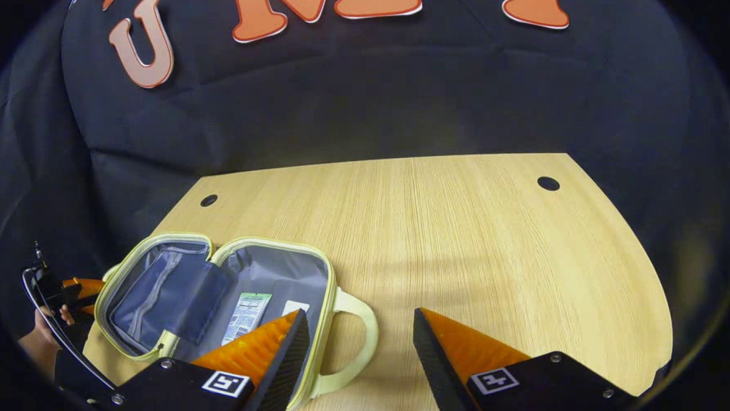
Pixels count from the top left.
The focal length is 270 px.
Input: closer one? point (179, 363) / point (356, 177)
Output: Point (179, 363) is the nearer one.
Input: Please report the distance between the lens and point (217, 256).
Output: Looks like 14.3in.
Input: which is nearer, point (378, 248) or point (377, 156)
Output: Point (378, 248) is closer.
